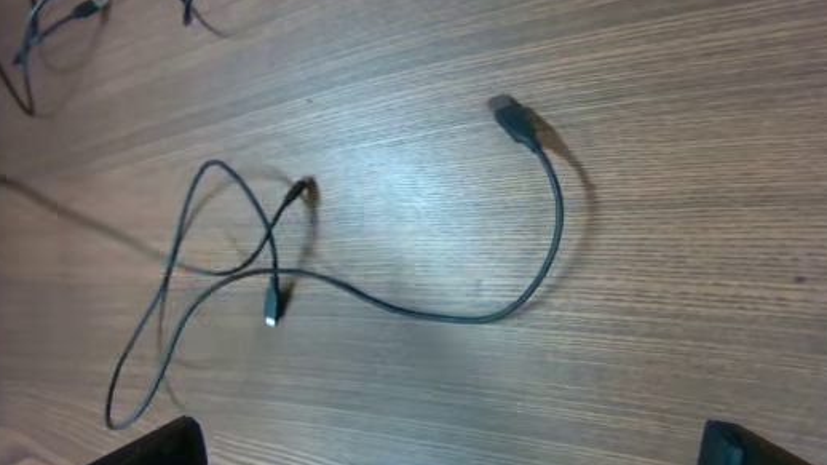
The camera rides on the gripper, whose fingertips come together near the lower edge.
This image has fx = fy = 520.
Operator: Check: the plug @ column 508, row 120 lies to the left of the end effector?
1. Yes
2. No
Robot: 2. No
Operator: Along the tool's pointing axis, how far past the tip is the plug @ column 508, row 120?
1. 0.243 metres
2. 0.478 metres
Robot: 1. 0.243 metres
